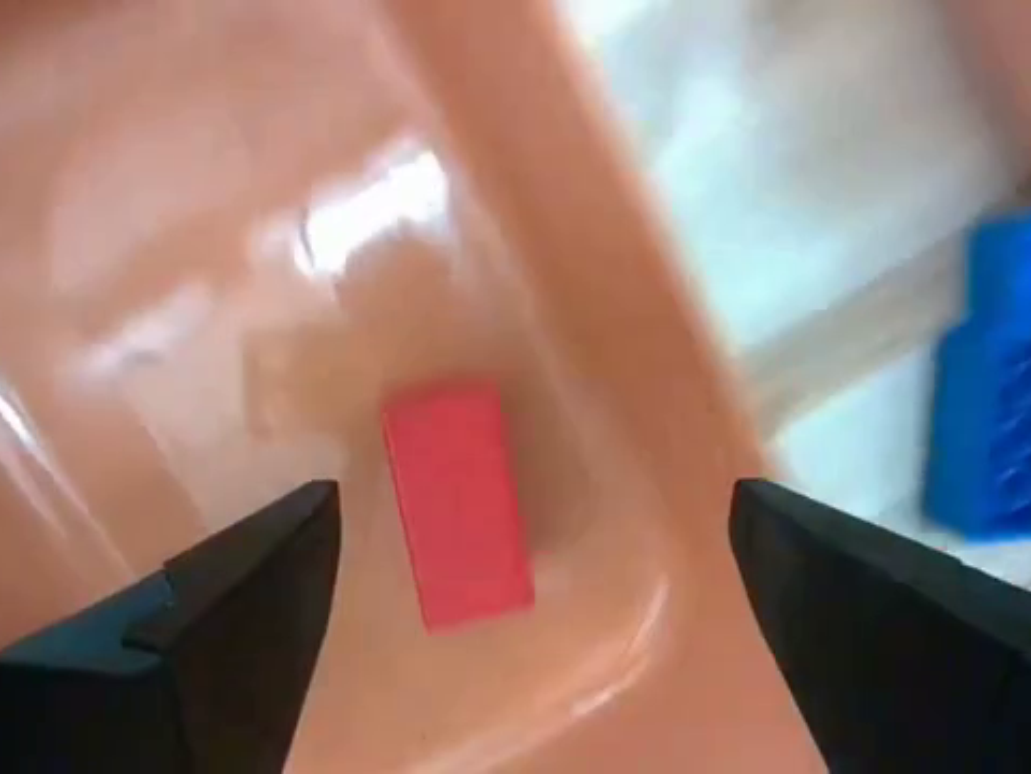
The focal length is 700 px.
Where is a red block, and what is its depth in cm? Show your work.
Pixel: (456, 506)
Opposite edges: (400, 513), (516, 491)
Apparent size = sqrt((516 - 400)^2 + (513 - 491)^2) = 118 px
Actual size: about 3.0 cm
Distance = focal length * actual size / apparent size = 700 * 3.0 / 118 = 17.8 cm
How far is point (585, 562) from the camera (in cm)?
21.6
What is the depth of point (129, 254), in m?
0.19
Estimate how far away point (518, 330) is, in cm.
20.3
